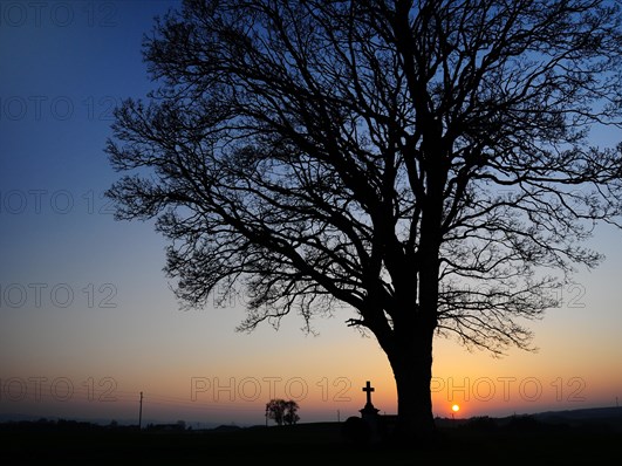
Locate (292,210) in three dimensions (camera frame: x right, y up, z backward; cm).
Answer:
(-50, 60, -1684)

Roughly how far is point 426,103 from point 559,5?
396cm

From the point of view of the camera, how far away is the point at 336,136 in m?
16.5

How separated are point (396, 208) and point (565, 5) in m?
6.56

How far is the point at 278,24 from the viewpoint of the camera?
54.8ft

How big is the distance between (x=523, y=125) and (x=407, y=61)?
3532 millimetres

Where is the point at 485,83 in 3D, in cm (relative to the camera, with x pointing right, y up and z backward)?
(448, 384, -1644)

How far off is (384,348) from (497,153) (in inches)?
226

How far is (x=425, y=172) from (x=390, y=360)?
499 centimetres

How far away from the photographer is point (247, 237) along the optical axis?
17080 millimetres

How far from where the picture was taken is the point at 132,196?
17.5 meters

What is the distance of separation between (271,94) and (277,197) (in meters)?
2.74

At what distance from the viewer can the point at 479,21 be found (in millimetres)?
16224

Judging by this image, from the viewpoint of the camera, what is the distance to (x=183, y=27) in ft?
55.1

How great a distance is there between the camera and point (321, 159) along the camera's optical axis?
16.8m

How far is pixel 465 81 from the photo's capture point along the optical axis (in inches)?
659

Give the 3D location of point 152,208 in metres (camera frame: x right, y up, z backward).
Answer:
(-4.36, 0.66, -17.56)

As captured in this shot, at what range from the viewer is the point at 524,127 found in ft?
50.3
